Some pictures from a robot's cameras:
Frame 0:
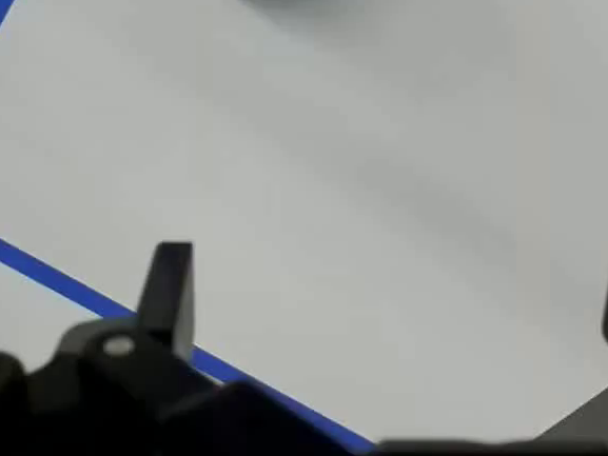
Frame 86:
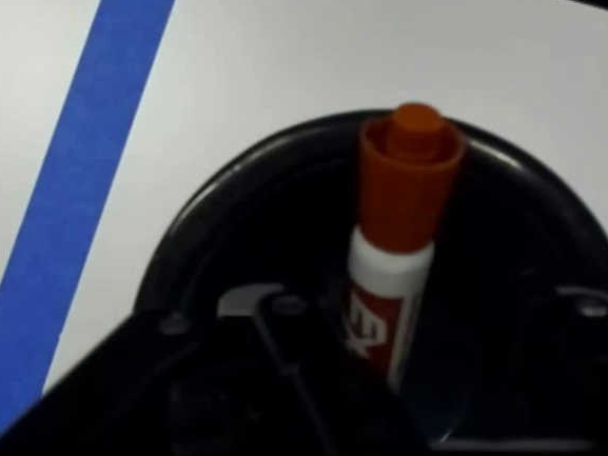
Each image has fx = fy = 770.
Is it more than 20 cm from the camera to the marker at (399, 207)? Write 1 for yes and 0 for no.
0
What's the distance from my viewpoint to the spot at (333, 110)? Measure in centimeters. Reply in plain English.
Measured from the camera, the spot at (333, 110) is 25.1 cm away.
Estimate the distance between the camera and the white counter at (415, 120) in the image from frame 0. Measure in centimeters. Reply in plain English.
The distance between the lens and the white counter at (415, 120) in the image from frame 0 is 57.9 cm.
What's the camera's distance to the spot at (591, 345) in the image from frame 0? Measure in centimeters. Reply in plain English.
Looking through the camera, the spot at (591, 345) in the image from frame 0 is about 70.6 cm away.
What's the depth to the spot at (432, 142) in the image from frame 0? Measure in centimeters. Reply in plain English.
The distance from the camera to the spot at (432, 142) in the image from frame 0 comes out to 58.9 cm.
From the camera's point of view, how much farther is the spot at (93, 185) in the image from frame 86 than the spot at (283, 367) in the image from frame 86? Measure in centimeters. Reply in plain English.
The extra depth of the spot at (93, 185) in the image from frame 86 over the spot at (283, 367) in the image from frame 86 is 13.6 cm.
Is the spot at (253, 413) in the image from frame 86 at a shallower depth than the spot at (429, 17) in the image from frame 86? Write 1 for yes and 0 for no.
1
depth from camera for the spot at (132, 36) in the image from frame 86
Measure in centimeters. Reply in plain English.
The spot at (132, 36) in the image from frame 86 lies at roughly 25.0 cm from the camera.
